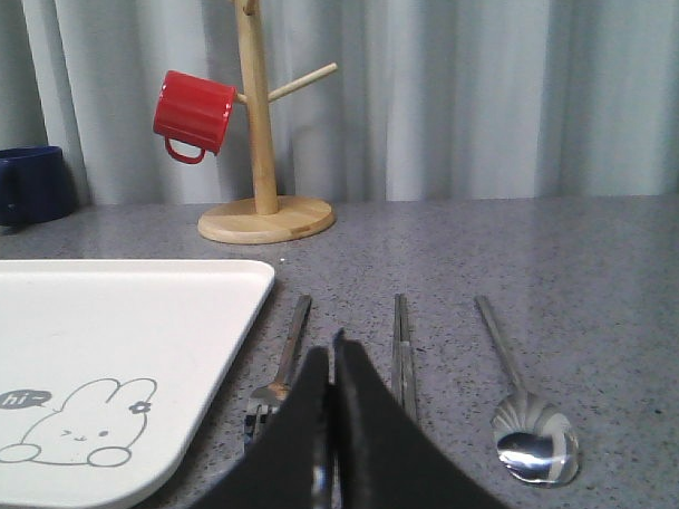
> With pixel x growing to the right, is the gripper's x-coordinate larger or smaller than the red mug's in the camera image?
larger
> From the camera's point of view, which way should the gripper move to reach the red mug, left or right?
left
